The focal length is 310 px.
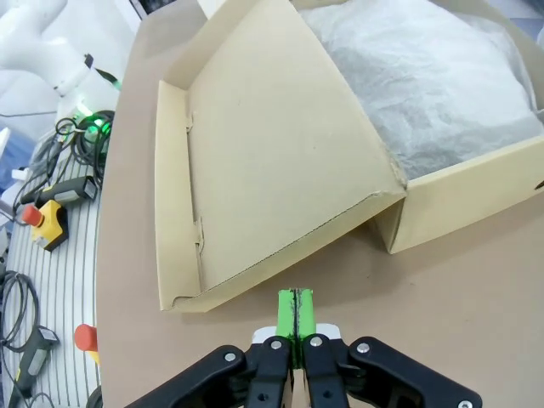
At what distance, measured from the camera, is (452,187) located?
16.4cm

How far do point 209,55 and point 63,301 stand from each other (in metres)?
0.520

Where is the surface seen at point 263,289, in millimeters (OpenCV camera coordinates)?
(-7, 71, 275)

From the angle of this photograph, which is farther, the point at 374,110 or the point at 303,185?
the point at 374,110

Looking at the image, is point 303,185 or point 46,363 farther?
point 46,363

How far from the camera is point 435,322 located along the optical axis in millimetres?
220

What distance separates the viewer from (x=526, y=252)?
0.708 ft

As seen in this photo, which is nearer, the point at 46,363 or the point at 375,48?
the point at 375,48

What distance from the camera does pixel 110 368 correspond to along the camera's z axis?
0.921ft

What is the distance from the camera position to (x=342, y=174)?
0.181 meters

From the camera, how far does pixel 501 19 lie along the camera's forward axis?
20.2cm

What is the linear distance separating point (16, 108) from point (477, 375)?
2101 millimetres

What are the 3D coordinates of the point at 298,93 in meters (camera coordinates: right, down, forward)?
(0.021, -0.091, 0.225)

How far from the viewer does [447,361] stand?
0.665ft

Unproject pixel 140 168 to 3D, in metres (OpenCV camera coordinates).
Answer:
(-0.180, -0.060, 0.396)

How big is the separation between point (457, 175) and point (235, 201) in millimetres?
179

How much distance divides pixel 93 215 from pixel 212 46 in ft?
1.363

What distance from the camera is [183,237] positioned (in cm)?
30.1

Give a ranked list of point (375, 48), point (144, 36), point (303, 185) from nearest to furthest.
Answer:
1. point (303, 185)
2. point (375, 48)
3. point (144, 36)

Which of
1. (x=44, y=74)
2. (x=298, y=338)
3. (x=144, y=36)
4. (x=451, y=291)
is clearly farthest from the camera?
(x=144, y=36)

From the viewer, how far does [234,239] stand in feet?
0.845

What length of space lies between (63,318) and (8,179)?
142.2 cm
